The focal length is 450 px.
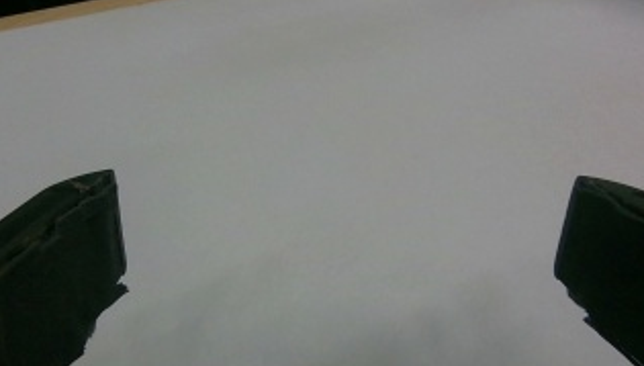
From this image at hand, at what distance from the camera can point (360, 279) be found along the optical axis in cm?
17.0

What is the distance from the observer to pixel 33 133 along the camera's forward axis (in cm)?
23.5

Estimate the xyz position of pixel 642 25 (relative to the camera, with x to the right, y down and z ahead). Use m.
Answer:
(0.238, -0.117, 0.339)

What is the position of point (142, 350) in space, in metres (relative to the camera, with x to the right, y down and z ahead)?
(-0.061, 0.056, 0.147)

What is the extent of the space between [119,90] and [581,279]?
0.262 m

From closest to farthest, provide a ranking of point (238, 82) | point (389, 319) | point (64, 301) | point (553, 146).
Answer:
point (64, 301) → point (389, 319) → point (553, 146) → point (238, 82)

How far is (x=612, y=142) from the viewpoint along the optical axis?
0.770 ft

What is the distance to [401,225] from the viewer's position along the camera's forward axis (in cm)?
19.0

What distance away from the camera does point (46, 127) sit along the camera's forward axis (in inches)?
9.41

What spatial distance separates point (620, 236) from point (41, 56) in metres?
0.350

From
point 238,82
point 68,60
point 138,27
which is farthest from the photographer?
point 138,27

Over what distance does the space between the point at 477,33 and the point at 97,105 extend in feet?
0.868

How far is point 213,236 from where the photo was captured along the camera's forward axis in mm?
184

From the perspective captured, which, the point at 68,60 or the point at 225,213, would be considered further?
the point at 68,60

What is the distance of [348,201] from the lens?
20.0cm

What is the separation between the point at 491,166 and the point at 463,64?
0.102 meters

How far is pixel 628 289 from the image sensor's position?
7.8 centimetres

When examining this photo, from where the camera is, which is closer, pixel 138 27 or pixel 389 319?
pixel 389 319

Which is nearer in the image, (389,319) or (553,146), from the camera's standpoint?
(389,319)

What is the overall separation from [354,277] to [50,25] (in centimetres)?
33.2

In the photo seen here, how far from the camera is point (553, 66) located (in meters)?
0.292

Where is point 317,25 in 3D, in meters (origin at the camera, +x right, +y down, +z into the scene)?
(-0.003, -0.121, 0.339)

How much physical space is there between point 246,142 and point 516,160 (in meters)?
0.136
